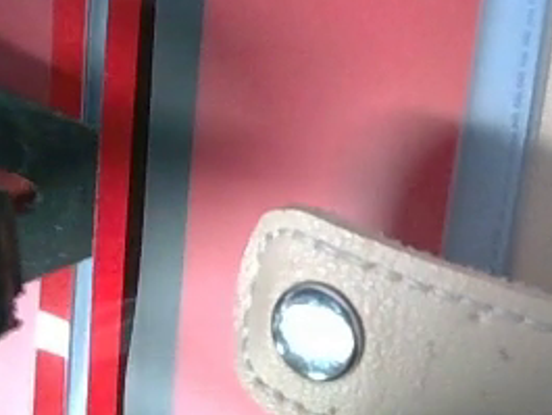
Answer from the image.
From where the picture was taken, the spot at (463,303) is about 7.2 cm away.
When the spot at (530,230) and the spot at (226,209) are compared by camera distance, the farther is the spot at (226,209).
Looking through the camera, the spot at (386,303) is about 7.5 cm away.
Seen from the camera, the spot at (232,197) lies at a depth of 10.6 cm.
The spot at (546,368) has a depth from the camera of 7.0 cm.
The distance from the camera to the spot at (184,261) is 11.3 cm.
